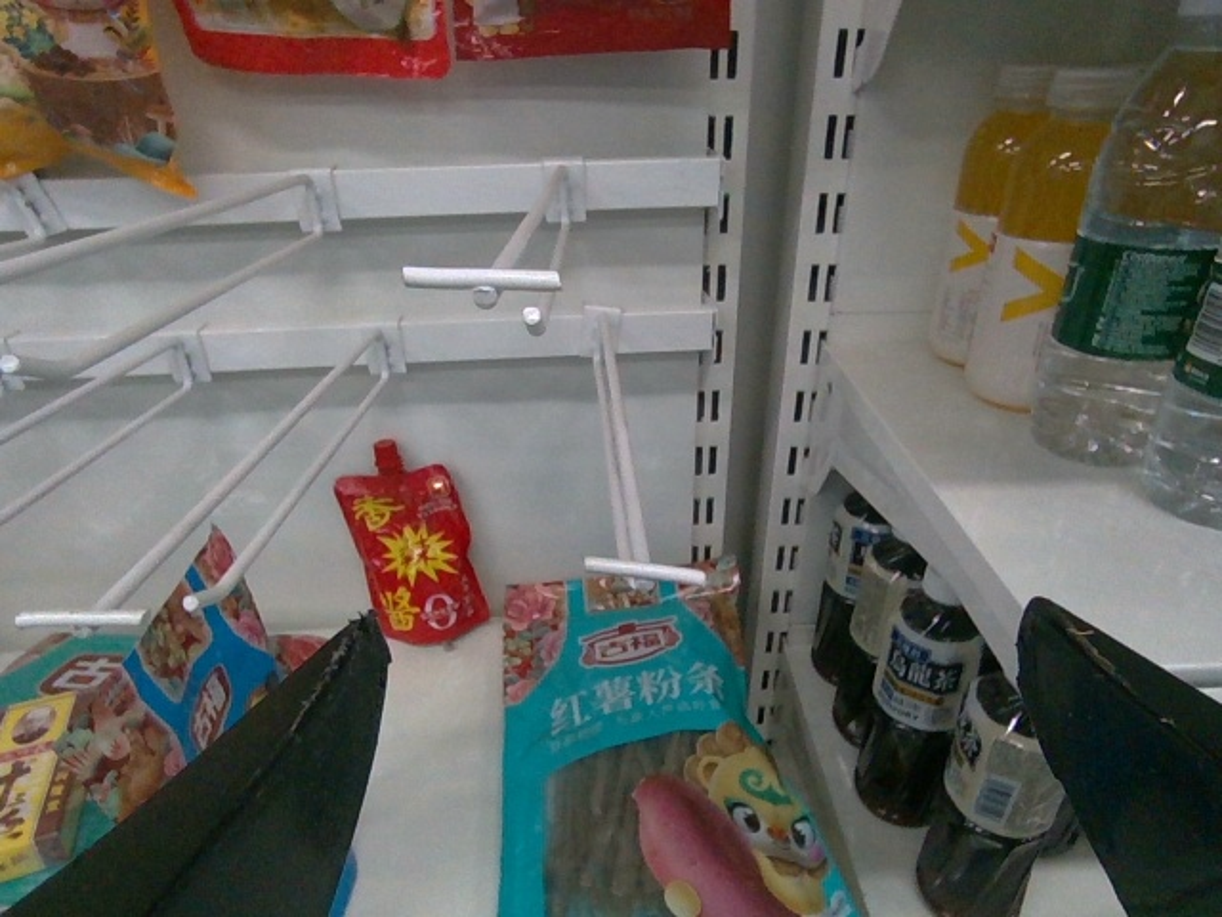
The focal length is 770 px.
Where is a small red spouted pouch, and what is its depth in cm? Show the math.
Position in the image: (411, 554)
Opposite edges: (361, 559), (468, 523)
Size in the image = √((468 − 361)² + (559 − 523)²) = 113 px
True size ≈ 9.0 cm
Distance = focal length × true size / size in the image = 770 × 9.0 / 113 = 61.3 cm
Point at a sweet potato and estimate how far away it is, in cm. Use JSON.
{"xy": [650, 784], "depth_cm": 46.1}
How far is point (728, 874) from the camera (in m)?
0.415
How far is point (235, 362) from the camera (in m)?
0.506
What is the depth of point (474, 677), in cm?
60.5
